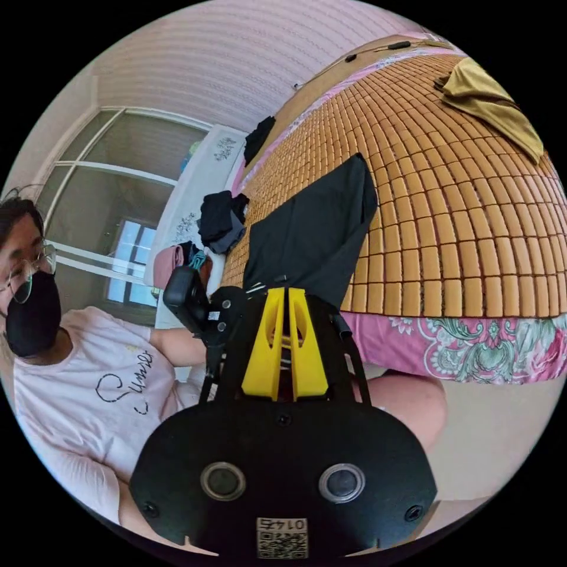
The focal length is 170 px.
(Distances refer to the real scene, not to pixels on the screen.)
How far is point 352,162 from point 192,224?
128.7 centimetres

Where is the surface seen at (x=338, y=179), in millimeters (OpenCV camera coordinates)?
(105, -212, 270)

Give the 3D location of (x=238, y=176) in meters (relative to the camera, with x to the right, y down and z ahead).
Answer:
(-0.422, -1.047, 1.299)

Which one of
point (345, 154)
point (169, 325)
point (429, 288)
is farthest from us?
point (169, 325)

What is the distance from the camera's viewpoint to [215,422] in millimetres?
41

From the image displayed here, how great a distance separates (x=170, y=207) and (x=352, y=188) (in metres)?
1.417

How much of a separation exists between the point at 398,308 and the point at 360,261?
0.283ft

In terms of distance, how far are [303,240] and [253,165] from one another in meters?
1.147

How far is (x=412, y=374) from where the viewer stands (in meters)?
0.150

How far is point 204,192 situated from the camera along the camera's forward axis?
3.906 feet

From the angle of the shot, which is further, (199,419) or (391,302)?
(391,302)

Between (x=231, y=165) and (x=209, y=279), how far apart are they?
1.220 metres

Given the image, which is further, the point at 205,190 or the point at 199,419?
the point at 205,190

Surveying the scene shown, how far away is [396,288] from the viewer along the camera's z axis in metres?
0.169

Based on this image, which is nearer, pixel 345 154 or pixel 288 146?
pixel 345 154

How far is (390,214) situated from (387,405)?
23.7 cm

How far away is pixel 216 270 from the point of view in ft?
2.853

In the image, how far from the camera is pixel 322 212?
29.5 centimetres

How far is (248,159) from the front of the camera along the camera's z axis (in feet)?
3.859

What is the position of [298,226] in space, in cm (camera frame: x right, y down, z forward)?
(3.2, -13.6, 34.4)

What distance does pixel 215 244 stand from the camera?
0.763m

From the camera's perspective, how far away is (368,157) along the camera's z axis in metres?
0.224

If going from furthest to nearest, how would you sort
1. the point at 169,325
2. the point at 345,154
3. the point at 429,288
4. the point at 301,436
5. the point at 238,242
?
the point at 169,325
the point at 238,242
the point at 345,154
the point at 429,288
the point at 301,436
